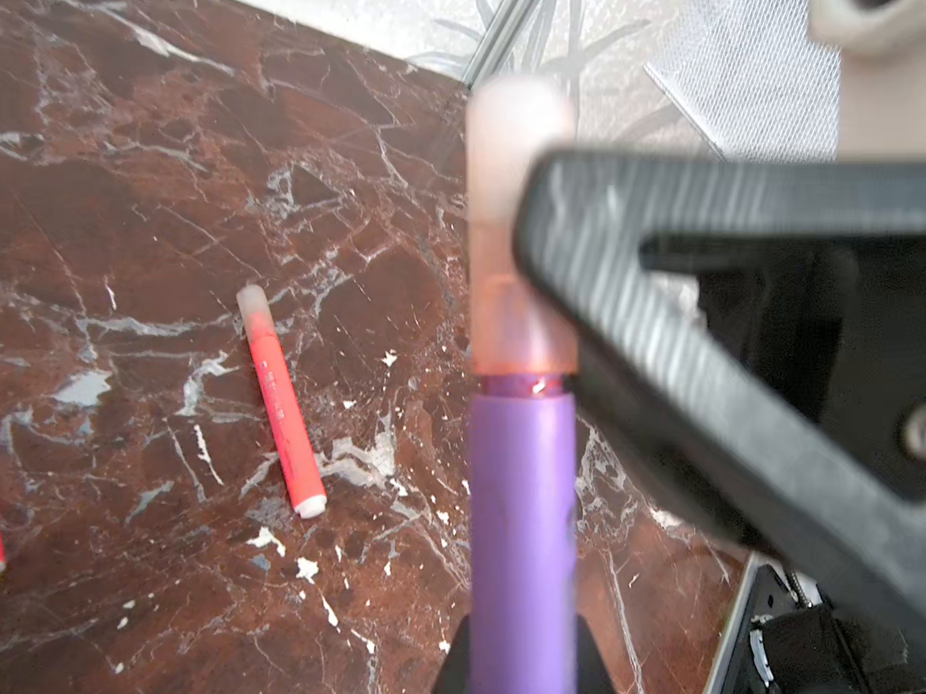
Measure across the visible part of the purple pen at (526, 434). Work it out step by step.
True span ≈ 1.4 cm
Endpoints: (469, 435), (574, 434)
Apparent span = √((574 - 469)² + (435 - 434)²) = 105 px
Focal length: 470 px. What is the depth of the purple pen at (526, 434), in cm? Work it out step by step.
Distance = focal length · true span / apparent span = 470 · 1.4 / 105 = 6.3 cm
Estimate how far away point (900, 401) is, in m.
0.068
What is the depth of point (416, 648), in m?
0.236
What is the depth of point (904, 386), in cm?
6.8
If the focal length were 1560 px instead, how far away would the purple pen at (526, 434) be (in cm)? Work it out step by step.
Distance = focal length · true span / apparent span = 1560 · 1.4 / 105 = 20.8 cm
